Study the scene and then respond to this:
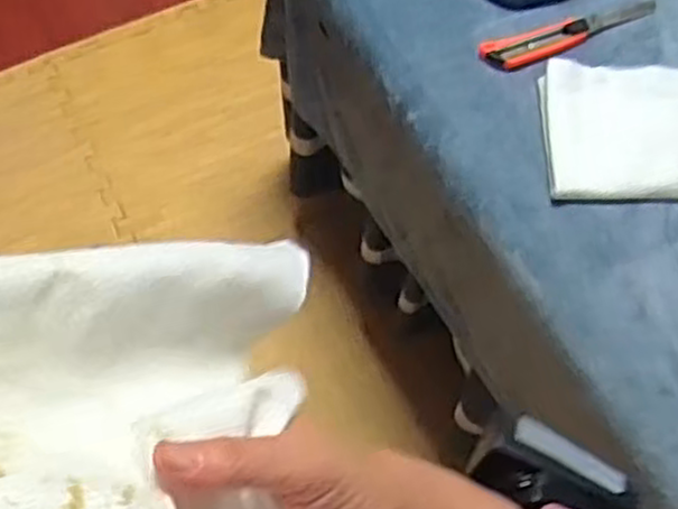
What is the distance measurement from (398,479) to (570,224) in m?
0.54

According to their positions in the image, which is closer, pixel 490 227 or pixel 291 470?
pixel 291 470

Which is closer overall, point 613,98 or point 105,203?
point 613,98

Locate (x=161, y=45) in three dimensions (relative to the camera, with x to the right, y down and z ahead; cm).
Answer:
(-33.7, -40.0, 158.3)

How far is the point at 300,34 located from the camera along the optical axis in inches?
42.16

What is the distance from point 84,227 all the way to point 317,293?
424 mm

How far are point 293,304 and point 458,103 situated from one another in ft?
1.62

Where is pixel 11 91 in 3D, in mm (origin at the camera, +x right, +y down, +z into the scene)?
(-613, -308, 1564)

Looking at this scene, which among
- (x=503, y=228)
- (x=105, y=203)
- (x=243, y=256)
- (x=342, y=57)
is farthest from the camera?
(x=105, y=203)

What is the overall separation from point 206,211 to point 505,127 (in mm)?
759

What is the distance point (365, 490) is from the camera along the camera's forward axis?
1.065 ft

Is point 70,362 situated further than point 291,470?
Yes

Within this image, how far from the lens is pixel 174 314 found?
0.40 meters

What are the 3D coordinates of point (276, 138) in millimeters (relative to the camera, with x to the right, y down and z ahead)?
(-114, -213, 1514)

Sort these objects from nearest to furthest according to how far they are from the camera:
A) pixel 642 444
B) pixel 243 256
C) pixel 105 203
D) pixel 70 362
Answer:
pixel 70 362 → pixel 243 256 → pixel 642 444 → pixel 105 203

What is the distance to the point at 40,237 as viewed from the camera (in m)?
1.46

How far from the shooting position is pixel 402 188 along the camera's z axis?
39.05 inches

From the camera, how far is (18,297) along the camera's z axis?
12.94 inches

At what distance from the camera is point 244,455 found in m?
0.31

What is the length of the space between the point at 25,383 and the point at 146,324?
6.3 centimetres

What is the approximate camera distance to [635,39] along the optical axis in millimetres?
887

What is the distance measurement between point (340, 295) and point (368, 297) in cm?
10.4

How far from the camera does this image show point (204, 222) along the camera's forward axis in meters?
1.50
